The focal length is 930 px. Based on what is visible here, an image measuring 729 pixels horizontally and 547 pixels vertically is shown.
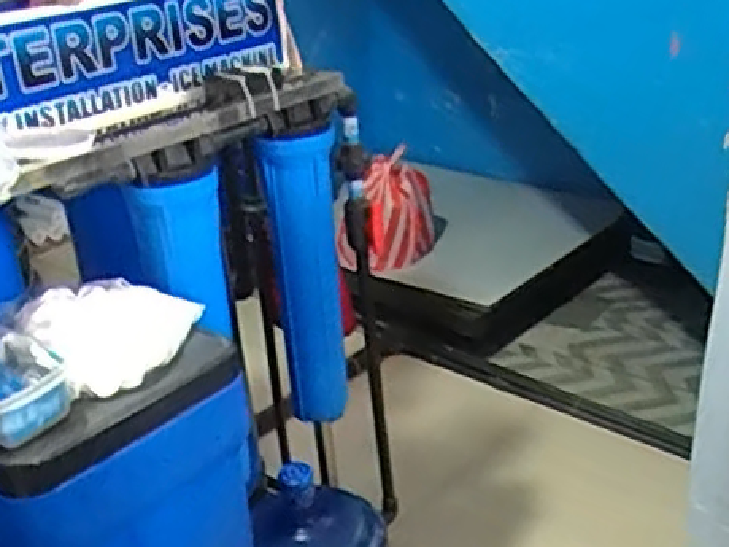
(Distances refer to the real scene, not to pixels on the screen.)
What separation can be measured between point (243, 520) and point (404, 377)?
1.142 meters

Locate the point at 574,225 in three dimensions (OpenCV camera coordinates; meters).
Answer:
(0.655, -0.151, 2.869)

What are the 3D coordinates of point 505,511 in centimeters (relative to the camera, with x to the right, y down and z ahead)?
(29.6, 49.6, 192.4)

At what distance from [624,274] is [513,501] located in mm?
1001

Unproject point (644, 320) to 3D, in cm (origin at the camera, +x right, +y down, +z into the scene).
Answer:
(78.2, 13.1, 256.0)

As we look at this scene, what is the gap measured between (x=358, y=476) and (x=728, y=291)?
34.39 inches

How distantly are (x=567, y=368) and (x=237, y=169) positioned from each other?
3.958 ft

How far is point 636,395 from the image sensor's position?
2.273 metres

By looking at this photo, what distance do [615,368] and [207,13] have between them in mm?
1516

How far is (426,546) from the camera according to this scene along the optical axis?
6.099 feet

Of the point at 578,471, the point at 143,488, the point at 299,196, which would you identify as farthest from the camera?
the point at 578,471

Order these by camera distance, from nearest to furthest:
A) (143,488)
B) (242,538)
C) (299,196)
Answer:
(143,488) < (242,538) < (299,196)

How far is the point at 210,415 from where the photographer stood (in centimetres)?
110.3

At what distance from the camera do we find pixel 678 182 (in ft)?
5.934

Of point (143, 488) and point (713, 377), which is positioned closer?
point (143, 488)

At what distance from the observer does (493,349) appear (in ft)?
7.841

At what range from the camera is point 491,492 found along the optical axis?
196.6 cm

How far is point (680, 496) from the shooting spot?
1941mm

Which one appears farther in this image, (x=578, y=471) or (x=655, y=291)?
(x=655, y=291)

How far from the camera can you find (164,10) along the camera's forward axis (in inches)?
50.16

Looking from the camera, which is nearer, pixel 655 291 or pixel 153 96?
pixel 153 96

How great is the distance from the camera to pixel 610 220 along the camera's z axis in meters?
2.787

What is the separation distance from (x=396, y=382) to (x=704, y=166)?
3.163 feet
